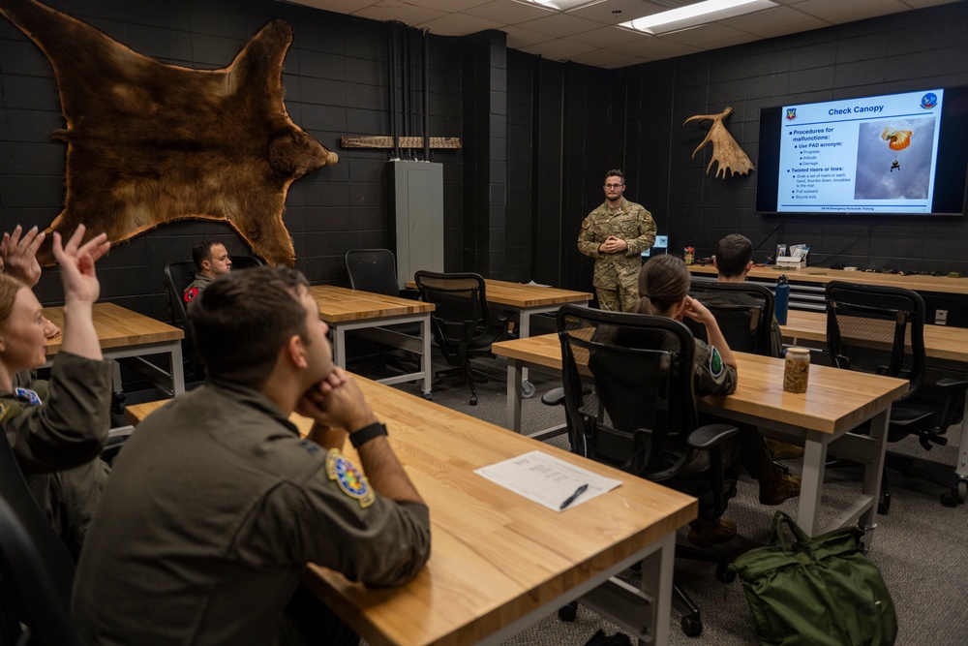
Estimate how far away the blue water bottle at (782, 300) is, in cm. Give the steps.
Endpoints: (783, 274), (780, 325)
True size ≈ 26.0 cm
Size in the image = √((783 − 780)² + (325 − 274)²) = 51 px
Focal length ≈ 650 px
Distance from the camera = focal length × true size / size in the image = 650 × 26.0 / 51 = 331.4 cm
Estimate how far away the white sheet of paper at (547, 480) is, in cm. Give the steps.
Endpoints: (474, 470), (620, 483)
True size ≈ 32.5 cm
Size in the image = √((620 − 474)² + (483 − 470)²) = 147 px
Distance from the camera = focal length × true size / size in the image = 650 × 32.5 / 147 = 143.7 cm
